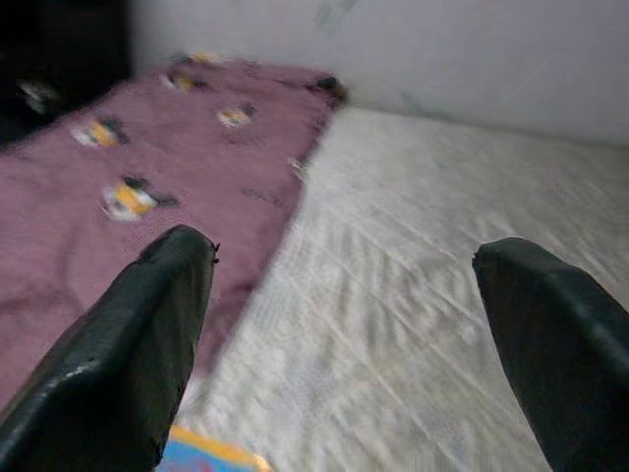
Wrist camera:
the spot at (437, 332) z-depth: 566 mm.
camera proximity the spot at (247, 378) vs the spot at (323, 184): The spot at (247, 378).
distance from camera to the spot at (336, 432): 434 mm.
estimated depth of the spot at (568, 211): 911 mm.
the spot at (461, 348) camera range: 548 mm.
measured depth of the spot at (411, 245): 738 mm.
